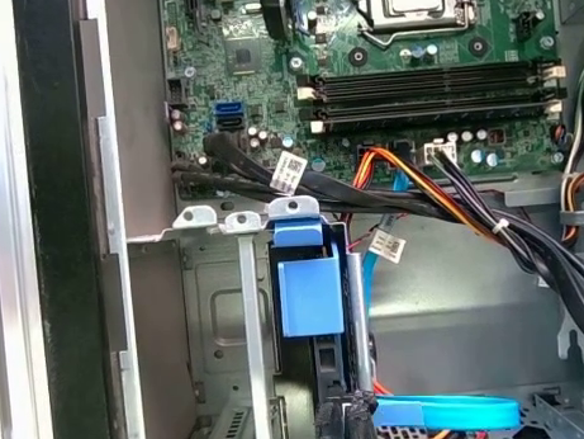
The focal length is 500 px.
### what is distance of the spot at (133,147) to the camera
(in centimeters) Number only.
25.5

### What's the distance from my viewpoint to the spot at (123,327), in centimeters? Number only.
16.4

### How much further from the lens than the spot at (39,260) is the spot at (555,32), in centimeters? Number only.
15.4

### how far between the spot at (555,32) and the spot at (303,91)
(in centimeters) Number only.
16.7

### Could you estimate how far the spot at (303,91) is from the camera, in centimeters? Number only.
29.5

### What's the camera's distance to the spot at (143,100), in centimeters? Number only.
27.4

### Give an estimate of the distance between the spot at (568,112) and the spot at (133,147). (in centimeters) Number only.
26.2

